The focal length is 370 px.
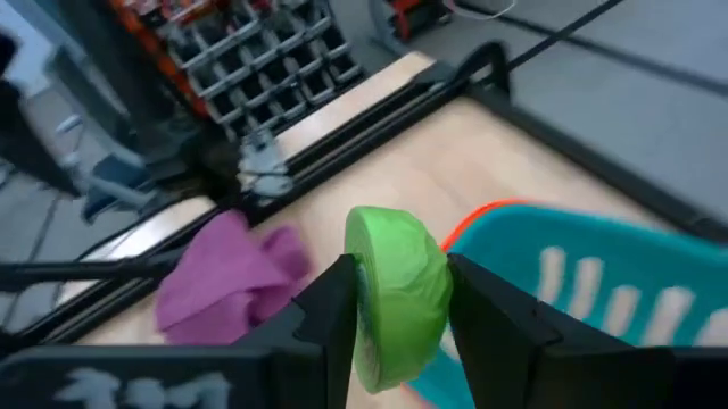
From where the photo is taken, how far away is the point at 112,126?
1.709 meters

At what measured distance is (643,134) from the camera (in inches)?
54.63

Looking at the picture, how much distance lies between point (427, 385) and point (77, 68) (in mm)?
2061

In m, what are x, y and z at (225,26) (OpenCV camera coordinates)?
(-0.697, -0.896, 1.819)

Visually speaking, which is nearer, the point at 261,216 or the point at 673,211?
the point at 673,211

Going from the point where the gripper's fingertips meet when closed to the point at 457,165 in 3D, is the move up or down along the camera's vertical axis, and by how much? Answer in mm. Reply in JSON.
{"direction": "up", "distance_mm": 70}

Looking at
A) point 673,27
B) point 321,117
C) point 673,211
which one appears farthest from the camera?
point 673,27

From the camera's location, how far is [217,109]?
2.019m

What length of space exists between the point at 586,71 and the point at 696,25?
48.5 cm

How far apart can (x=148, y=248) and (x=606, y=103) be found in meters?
1.753

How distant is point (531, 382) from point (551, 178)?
1.257ft

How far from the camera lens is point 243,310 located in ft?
1.196

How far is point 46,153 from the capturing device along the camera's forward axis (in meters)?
0.210

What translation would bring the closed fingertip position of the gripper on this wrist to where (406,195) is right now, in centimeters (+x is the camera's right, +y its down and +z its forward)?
(4.0, -3.1, 34.9)

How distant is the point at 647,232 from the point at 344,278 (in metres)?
0.222

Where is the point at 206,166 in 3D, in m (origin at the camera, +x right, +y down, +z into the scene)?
(-0.189, -0.047, 0.436)

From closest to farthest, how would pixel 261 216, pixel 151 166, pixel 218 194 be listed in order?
pixel 151 166
pixel 218 194
pixel 261 216

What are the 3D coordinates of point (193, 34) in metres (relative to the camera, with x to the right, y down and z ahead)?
(-0.838, -0.838, 1.778)

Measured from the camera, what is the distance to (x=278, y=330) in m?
0.063

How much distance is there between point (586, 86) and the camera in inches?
65.21

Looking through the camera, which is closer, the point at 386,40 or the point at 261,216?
the point at 261,216

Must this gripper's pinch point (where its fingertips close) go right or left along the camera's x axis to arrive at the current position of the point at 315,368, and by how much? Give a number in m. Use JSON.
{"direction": "left", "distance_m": 0.018}

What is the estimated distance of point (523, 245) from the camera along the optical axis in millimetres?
288

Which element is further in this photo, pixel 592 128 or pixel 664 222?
pixel 592 128

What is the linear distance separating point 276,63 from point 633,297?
2.018 m

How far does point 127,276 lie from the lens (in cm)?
49.3

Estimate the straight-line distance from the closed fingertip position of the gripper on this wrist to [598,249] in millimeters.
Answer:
209
